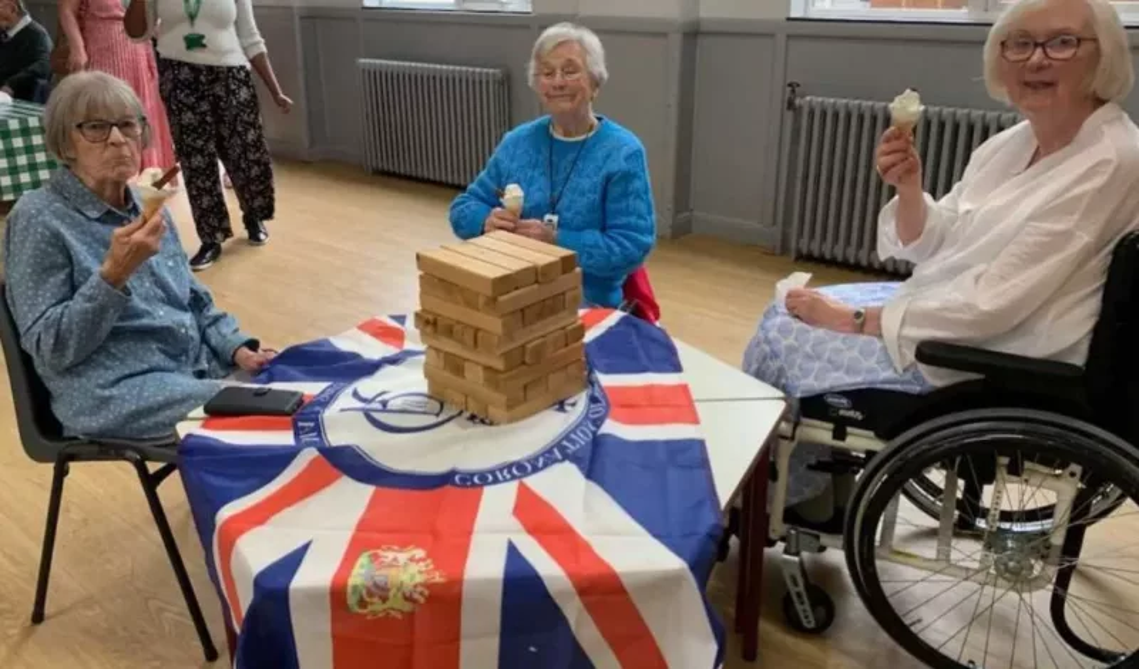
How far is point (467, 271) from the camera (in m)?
1.436
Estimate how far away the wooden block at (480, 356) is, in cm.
144.7
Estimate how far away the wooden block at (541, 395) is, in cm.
149.9
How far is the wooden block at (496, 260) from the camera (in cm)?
146.4
